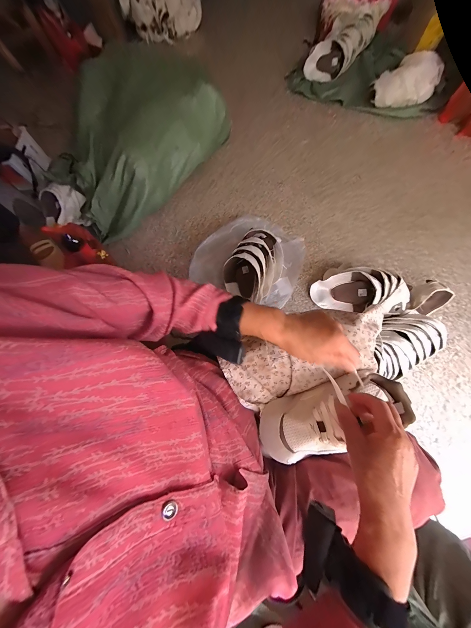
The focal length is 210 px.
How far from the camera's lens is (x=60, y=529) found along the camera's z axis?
0.398 ft

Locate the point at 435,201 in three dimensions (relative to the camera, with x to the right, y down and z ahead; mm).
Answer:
(890, -500, 931)

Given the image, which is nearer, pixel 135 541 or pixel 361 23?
pixel 135 541

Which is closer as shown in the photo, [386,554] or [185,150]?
[386,554]

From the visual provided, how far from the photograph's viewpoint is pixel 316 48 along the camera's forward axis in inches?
43.28

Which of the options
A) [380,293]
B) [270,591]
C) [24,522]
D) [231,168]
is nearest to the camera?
[24,522]

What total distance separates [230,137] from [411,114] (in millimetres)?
927

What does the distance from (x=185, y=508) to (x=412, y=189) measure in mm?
1361

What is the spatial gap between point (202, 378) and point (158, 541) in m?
0.180

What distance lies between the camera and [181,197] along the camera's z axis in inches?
36.73

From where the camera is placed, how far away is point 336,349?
11.44 inches

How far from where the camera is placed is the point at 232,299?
30.5 centimetres

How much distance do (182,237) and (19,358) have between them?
86.6 centimetres

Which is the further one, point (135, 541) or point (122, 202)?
point (122, 202)

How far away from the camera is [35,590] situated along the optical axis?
10.6 cm

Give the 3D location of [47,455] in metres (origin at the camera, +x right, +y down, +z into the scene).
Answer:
(-0.122, 0.092, 0.136)

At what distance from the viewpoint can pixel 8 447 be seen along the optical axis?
123 millimetres

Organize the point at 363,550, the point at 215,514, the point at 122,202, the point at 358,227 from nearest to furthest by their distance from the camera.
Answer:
1. the point at 215,514
2. the point at 363,550
3. the point at 122,202
4. the point at 358,227

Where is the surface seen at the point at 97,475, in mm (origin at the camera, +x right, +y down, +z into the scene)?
(-101, 118, 154)

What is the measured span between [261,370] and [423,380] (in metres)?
0.722

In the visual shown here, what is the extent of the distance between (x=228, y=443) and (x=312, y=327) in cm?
18.9

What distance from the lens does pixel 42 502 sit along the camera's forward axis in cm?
11.8

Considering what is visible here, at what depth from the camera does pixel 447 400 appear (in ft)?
2.312
